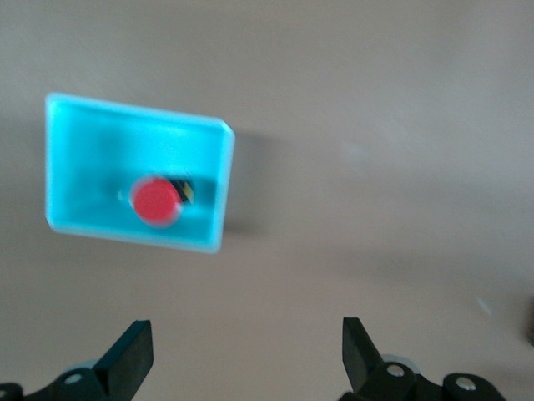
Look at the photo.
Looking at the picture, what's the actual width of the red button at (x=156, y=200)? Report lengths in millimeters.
39 millimeters.
